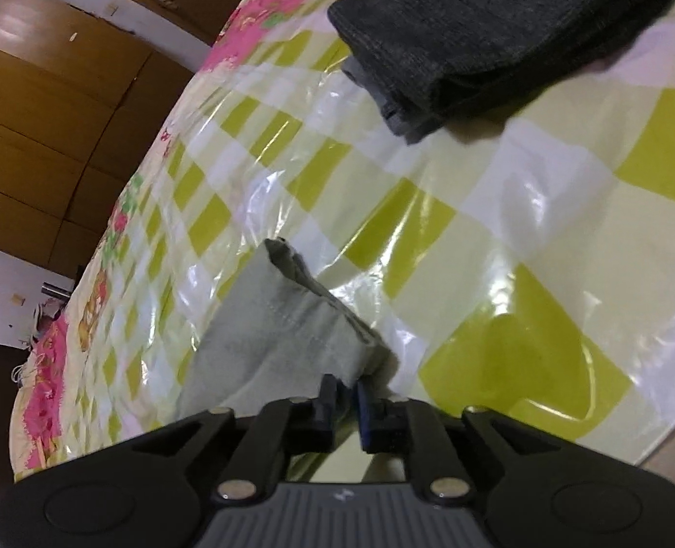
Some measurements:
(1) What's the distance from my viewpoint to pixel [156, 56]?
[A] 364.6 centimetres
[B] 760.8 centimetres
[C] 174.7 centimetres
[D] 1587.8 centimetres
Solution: C
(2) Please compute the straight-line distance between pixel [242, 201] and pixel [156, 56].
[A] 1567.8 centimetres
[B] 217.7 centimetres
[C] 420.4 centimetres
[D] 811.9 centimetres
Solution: B
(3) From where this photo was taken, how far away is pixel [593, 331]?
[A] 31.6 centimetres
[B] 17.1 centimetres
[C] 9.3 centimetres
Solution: C
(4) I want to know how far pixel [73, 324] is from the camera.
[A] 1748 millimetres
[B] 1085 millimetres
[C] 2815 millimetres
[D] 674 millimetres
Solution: B
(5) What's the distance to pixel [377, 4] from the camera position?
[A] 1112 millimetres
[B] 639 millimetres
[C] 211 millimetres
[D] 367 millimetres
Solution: C
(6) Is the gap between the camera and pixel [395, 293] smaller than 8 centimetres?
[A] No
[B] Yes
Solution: A
